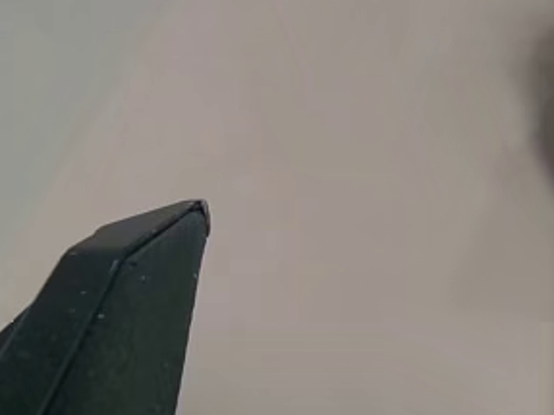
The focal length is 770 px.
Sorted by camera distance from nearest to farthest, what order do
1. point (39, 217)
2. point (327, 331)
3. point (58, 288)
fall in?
1. point (58, 288)
2. point (327, 331)
3. point (39, 217)

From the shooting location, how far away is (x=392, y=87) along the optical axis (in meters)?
0.345

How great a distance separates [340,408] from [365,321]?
34 mm

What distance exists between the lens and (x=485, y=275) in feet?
0.889

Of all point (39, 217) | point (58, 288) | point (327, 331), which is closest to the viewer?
point (58, 288)

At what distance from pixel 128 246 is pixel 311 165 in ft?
0.802

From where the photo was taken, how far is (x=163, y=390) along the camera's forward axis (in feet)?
0.288

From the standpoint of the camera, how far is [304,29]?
0.389 metres

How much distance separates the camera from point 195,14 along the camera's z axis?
0.419 metres

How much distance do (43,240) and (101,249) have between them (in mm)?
260

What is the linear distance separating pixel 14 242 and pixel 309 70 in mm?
151

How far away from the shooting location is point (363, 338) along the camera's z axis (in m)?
0.266

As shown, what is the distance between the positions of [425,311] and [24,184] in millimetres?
191

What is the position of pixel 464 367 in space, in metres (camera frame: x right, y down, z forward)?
(0.062, 0.053, 0.250)

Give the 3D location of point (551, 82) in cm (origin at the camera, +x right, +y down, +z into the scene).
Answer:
(12.2, -5.6, 32.7)

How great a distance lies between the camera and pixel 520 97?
0.324 metres

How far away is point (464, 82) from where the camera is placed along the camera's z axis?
33.7 cm

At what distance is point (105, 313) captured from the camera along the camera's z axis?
0.073m

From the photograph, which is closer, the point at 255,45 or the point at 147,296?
the point at 147,296

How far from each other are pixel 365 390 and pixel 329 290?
0.142 ft

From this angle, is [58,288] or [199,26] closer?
[58,288]

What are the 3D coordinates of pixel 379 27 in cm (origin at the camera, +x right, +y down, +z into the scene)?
(5.1, -9.0, 37.7)

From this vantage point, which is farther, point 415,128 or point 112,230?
point 415,128
